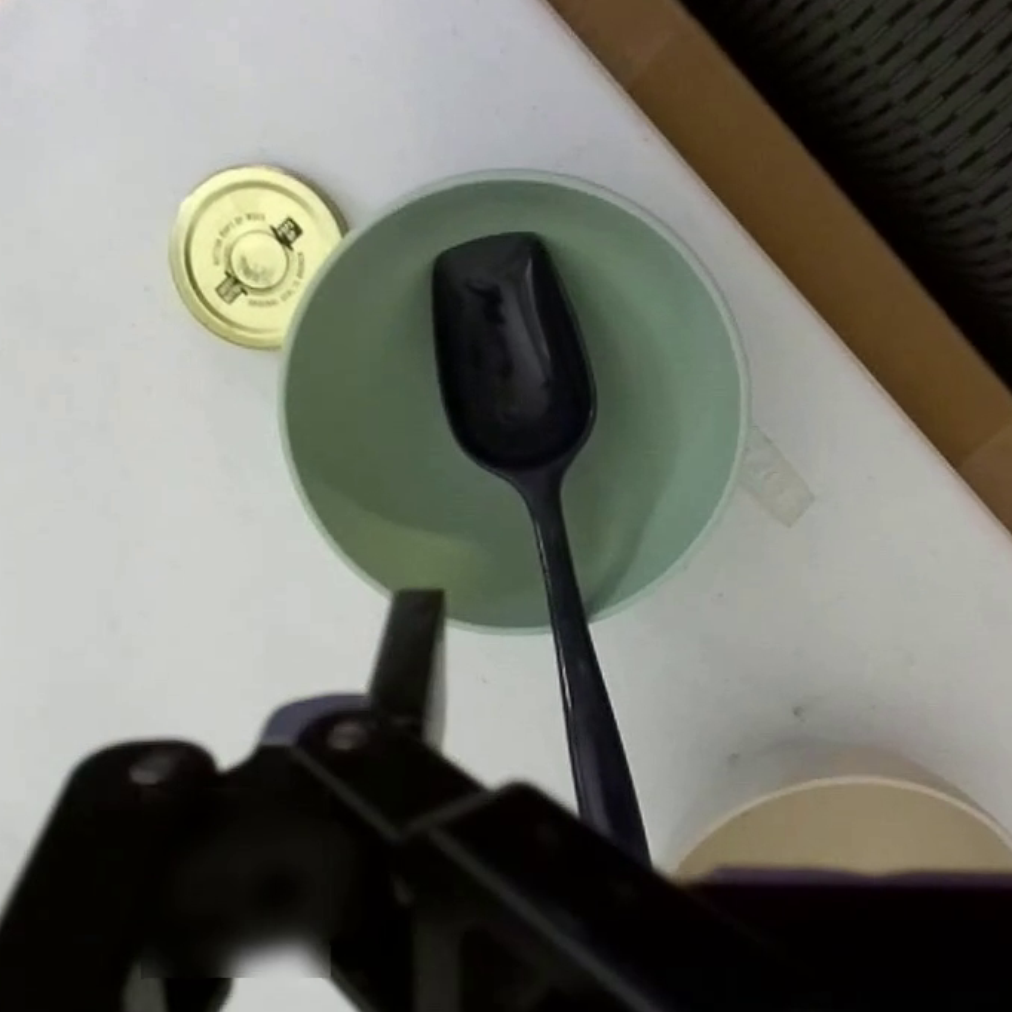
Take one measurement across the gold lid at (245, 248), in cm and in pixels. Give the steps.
Physical size ≈ 6.4 cm
Edges: (204, 324), (287, 173)
Size in the image = √((287 − 204)² + (324 − 173)²) = 172 px
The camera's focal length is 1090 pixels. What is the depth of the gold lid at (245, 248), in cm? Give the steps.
Depth = focal length × physical size / size in the image = 1090 × 6.4 / 172 = 40.6 cm
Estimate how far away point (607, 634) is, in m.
0.446
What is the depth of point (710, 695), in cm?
45.2
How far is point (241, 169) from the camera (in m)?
0.397
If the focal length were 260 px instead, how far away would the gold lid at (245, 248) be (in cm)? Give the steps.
Depth = focal length × physical size / size in the image = 260 × 6.4 / 172 = 9.7 cm
